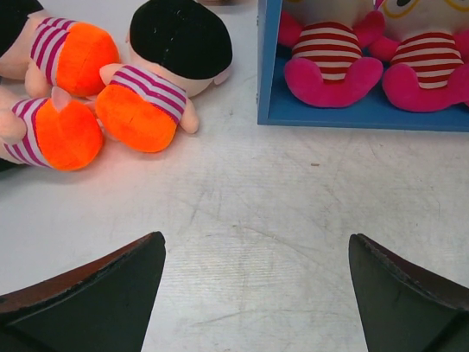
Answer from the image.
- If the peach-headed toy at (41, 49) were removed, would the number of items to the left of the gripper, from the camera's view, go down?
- Yes
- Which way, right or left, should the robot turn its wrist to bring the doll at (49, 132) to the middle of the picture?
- Left
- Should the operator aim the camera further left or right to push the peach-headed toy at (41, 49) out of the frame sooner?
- Right
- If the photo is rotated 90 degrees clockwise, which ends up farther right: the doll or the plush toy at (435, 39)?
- The plush toy
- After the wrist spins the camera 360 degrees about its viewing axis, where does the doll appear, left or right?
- Left
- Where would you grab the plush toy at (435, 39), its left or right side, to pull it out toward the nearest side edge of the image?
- Right
